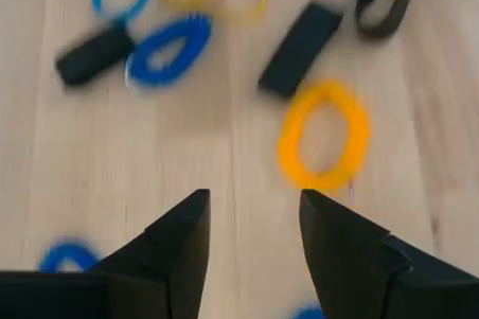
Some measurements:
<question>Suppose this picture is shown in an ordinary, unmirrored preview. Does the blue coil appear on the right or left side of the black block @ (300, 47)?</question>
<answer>left</answer>
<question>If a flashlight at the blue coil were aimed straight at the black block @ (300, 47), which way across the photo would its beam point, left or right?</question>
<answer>right</answer>
